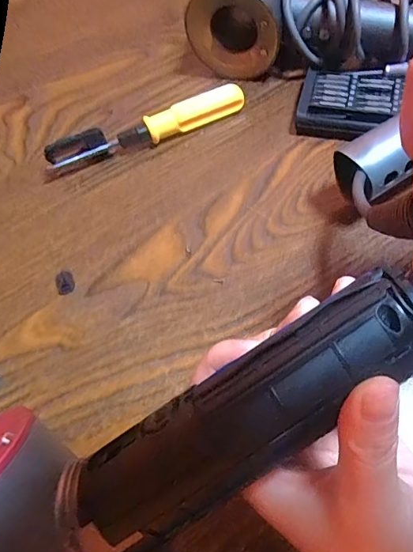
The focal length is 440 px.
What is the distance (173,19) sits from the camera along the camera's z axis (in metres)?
0.449

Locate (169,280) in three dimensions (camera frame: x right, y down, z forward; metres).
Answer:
(-0.021, 0.003, 0.296)

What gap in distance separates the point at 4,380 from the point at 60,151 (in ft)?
0.552

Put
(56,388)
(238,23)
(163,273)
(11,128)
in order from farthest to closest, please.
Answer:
(11,128) → (238,23) → (163,273) → (56,388)

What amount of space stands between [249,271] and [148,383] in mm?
93

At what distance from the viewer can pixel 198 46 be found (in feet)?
1.258

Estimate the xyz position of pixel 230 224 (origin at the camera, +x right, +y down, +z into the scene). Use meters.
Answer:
(0.019, -0.035, 0.312)

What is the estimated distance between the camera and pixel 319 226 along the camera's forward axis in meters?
0.299

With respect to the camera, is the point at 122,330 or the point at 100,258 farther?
the point at 100,258

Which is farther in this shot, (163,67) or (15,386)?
(163,67)

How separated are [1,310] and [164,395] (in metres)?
0.121

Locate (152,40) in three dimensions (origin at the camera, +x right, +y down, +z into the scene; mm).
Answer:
(-46, -221, 440)

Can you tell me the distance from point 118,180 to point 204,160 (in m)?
0.065

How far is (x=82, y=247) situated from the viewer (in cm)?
32.2

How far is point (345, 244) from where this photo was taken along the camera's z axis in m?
0.288

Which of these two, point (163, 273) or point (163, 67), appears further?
point (163, 67)

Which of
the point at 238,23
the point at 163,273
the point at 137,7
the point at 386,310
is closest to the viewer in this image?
the point at 386,310

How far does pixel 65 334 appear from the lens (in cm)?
28.8

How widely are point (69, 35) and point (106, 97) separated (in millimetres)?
105

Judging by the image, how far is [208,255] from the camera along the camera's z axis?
0.990 ft

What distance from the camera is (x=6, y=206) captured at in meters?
0.352

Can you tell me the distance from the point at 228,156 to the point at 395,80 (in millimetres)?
151

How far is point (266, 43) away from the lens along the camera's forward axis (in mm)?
360
